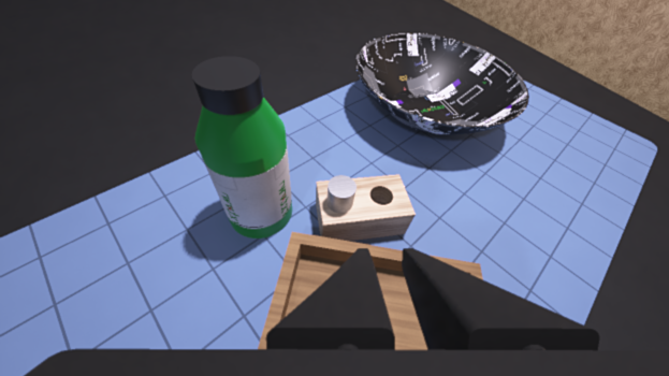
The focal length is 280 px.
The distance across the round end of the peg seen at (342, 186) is 19 mm.
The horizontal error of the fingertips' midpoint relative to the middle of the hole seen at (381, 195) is 72 mm.
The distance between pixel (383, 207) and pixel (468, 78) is 233 mm.
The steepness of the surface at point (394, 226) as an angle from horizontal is 90°.
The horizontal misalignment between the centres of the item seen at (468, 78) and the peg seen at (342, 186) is 186 mm.
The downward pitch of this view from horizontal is 52°.
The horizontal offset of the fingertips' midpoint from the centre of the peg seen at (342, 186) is 65 mm.
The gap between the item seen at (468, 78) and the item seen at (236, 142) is 107 mm.
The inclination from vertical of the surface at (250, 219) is 0°.
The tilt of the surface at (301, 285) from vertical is 90°.
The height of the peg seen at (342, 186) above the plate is 18 mm.
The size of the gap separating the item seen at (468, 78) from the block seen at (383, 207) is 54 mm.
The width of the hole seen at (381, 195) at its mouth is 18 mm.
